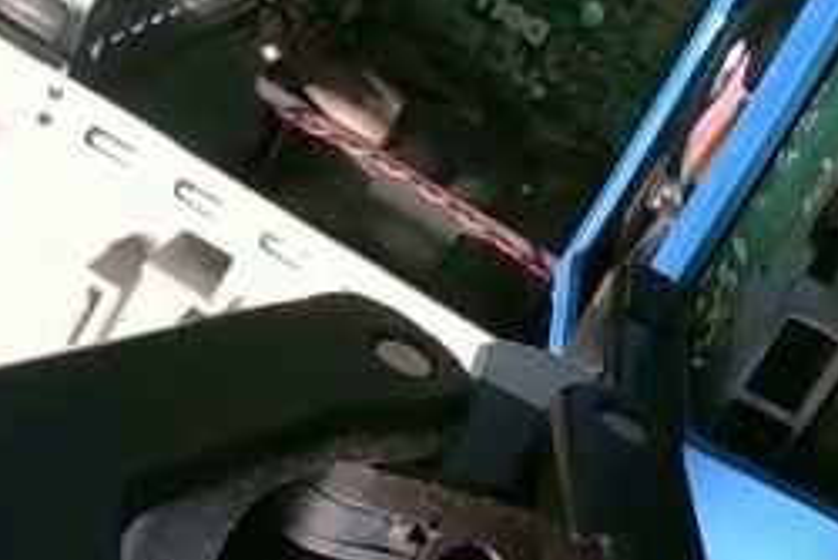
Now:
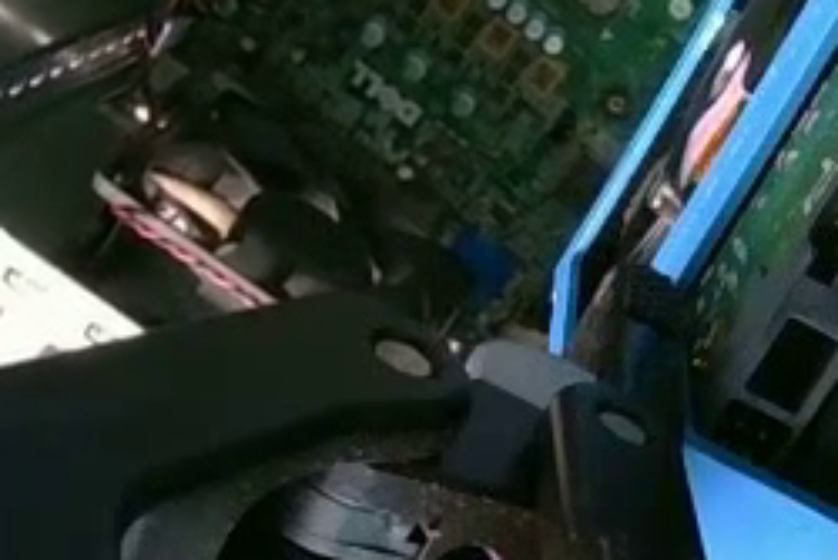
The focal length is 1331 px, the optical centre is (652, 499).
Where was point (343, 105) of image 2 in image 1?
[468, 29]
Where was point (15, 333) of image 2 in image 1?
[150, 306]
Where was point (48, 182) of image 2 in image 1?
[202, 104]
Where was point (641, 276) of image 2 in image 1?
on the gripper
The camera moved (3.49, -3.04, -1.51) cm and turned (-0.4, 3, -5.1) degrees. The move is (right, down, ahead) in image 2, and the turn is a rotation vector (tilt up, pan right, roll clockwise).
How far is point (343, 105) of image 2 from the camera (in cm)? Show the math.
Match in image 1: (468, 29)
Lens distortion: small
Without the rotation = (468, 29) rotated by (0.4, -3, 5.1) degrees = (439, -3)
Parallax in y = -3 − 105 = -108 px
Pixels from centre = -3 − 499 = -502 px
Depth = (focal length × move down − pixels from centre × move ahead) / parallax = (1331 × (-3.04) − (-502) × (-1.51)) / (-108) = (-4046.24 − 758.02) / (-108) = -4804.26 / (-108) = 44.5 cm
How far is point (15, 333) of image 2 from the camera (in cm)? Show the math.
Match in image 1: (150, 306)
Lens distortion: small
Without the rotation = (150, 306) rotated by (0.4, -3, 5.1) degrees = (88, 244)
Parallax in y = 244 − 333 = -89 px
Pixels from centre = 244 − 499 = -255 px
Depth = (focal length × move down − pixels from centre × move ahead) / parallax = (1331 × (-3.04) − (-255) × (-1.51)) / (-89) = (-4046.24 − 385.05) / (-89) = -4431.29 / (-89) = 49.8 cm
